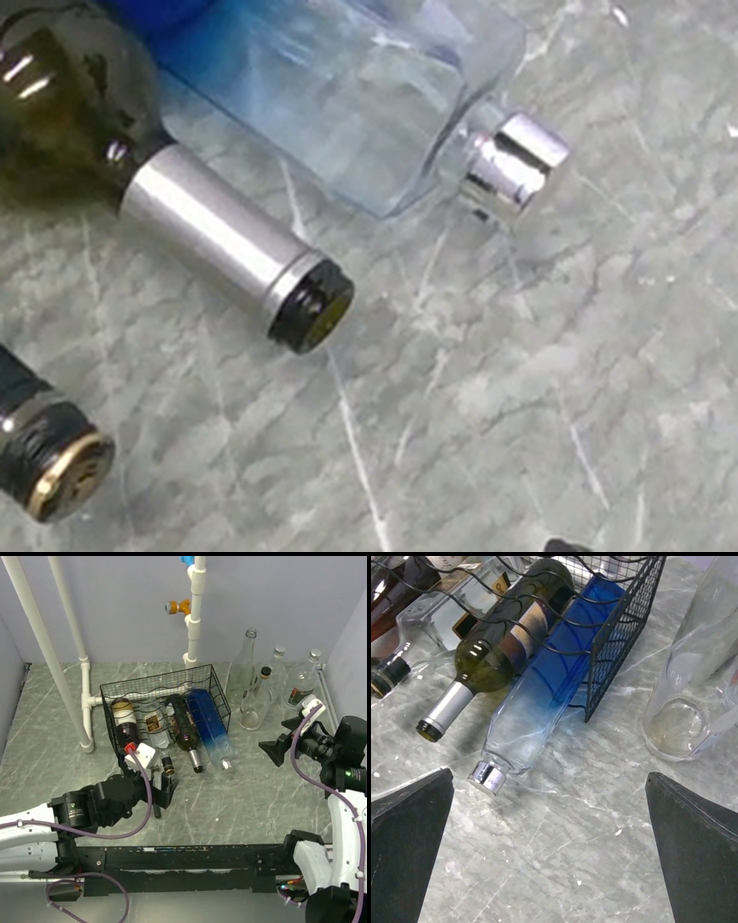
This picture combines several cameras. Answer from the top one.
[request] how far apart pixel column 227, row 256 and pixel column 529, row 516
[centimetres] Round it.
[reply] 13
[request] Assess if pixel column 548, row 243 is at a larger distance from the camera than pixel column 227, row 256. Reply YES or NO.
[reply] YES
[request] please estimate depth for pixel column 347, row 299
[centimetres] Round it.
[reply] 34
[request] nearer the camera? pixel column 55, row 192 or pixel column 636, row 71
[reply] pixel column 55, row 192
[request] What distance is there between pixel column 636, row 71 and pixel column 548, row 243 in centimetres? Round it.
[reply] 10
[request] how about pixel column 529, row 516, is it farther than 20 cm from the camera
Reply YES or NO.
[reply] YES
